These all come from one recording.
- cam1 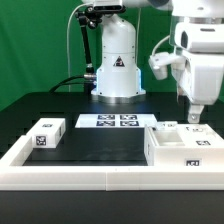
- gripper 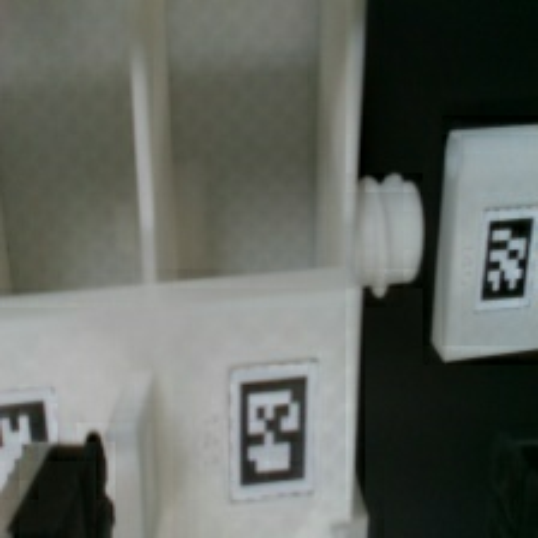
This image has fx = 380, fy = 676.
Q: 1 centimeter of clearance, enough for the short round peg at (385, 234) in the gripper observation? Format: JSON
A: {"answer": false}
